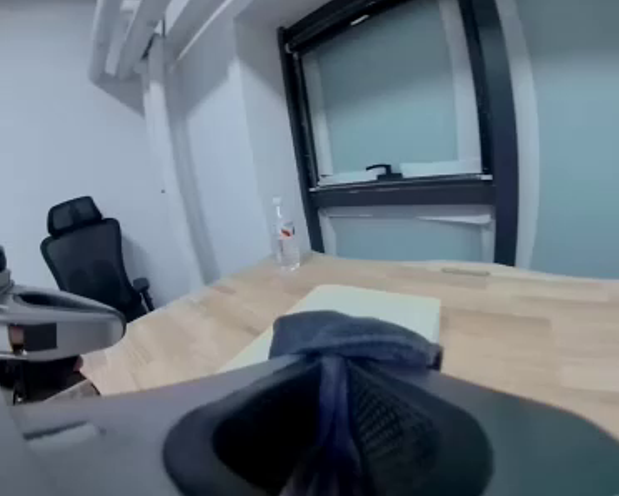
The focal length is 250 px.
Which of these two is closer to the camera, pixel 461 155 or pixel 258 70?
pixel 461 155

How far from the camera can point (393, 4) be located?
2.248ft

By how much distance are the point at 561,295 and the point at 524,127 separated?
603mm

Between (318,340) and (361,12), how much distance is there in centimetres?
121.4

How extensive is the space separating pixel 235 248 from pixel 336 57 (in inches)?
46.11

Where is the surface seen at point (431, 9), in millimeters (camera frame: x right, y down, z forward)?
(441, -900, 643)

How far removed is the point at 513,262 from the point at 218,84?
1524 mm

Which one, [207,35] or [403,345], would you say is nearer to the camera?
[403,345]

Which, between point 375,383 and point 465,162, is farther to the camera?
point 465,162

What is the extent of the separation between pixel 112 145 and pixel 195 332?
175.6cm

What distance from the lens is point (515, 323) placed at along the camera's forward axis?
13.44 inches

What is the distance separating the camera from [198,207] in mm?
1684

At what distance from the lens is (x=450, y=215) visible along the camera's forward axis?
88.9 centimetres

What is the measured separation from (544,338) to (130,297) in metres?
1.93

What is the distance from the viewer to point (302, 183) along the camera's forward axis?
4.208 ft

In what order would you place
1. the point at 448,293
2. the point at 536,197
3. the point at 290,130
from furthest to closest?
the point at 290,130, the point at 536,197, the point at 448,293

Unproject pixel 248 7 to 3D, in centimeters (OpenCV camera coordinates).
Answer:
(-29.1, -103.5, 81.7)

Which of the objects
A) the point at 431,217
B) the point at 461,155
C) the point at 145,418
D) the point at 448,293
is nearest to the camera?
the point at 145,418

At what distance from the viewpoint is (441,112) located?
791 mm

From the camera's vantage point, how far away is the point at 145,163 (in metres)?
1.67

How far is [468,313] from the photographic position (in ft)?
1.33

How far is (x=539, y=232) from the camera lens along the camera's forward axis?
680 mm

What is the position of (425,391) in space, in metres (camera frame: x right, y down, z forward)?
(0.035, 0.045, 0.067)
